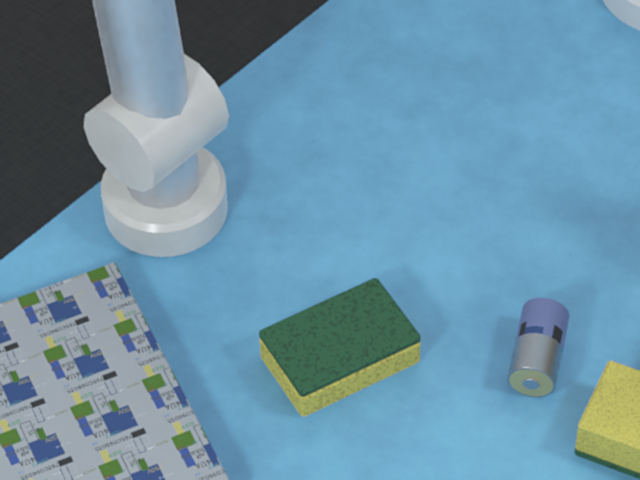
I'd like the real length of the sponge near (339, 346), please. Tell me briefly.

Measured end to end, the sponge near (339, 346) is approximately 0.10 m.

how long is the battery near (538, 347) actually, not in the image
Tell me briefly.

Based on the photo, the length of the battery near (538, 347) is estimated at 0.07 m.

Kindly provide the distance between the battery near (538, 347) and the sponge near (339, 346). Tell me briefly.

Straight-line distance, the battery near (538, 347) to the sponge near (339, 346): 0.13 m.

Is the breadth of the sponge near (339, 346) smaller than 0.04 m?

no

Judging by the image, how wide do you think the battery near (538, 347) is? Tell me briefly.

To grasp the battery near (538, 347), the gripper must open about 0.03 m.

